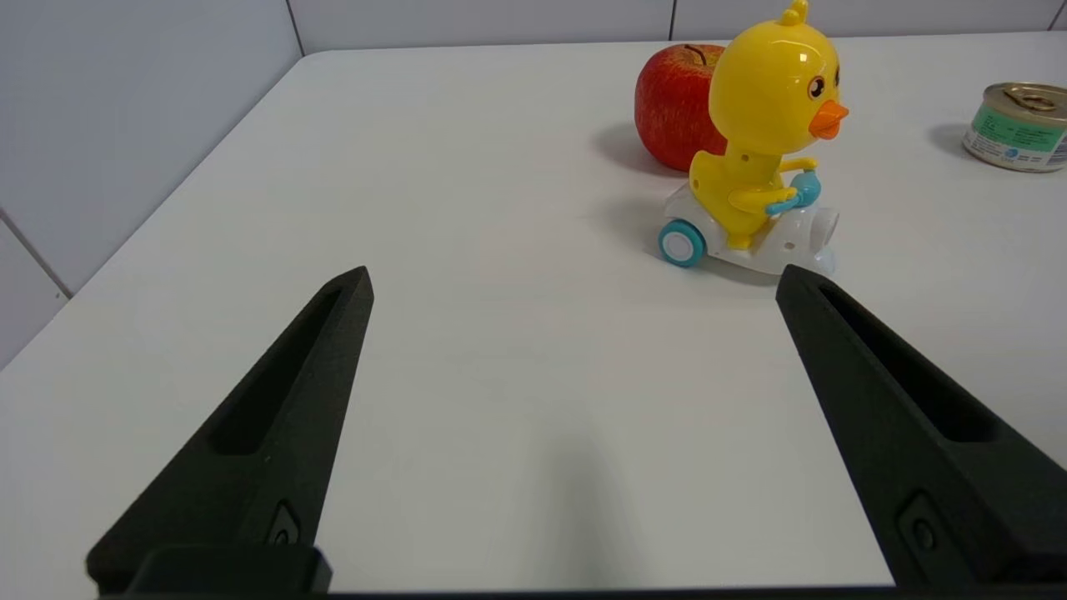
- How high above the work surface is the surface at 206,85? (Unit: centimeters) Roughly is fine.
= 4
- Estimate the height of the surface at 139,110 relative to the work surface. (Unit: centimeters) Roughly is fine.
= 5
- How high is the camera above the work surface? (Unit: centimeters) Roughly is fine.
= 18
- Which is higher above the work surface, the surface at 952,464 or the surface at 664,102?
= surface at 952,464
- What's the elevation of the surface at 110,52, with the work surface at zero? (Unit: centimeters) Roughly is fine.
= 9
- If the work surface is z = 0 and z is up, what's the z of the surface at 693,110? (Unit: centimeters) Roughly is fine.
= 5
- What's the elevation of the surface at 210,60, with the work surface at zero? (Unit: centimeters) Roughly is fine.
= 5
